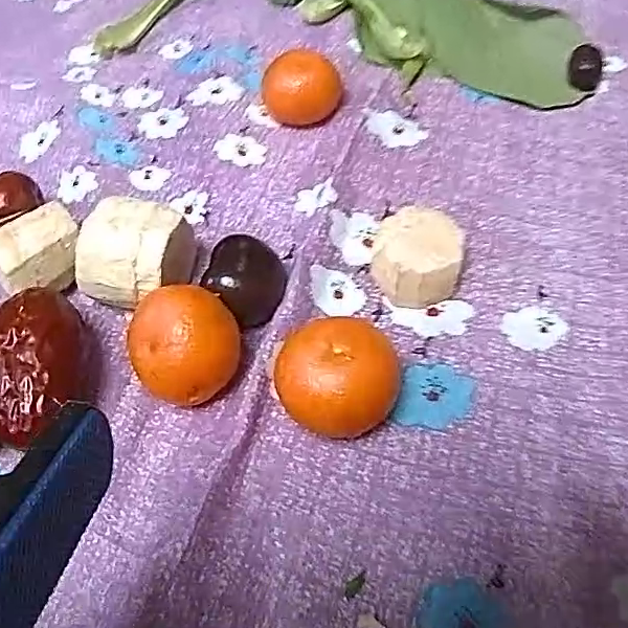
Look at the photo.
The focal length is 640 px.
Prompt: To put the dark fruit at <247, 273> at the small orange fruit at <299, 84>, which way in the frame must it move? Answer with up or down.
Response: up

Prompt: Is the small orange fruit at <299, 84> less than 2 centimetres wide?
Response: no

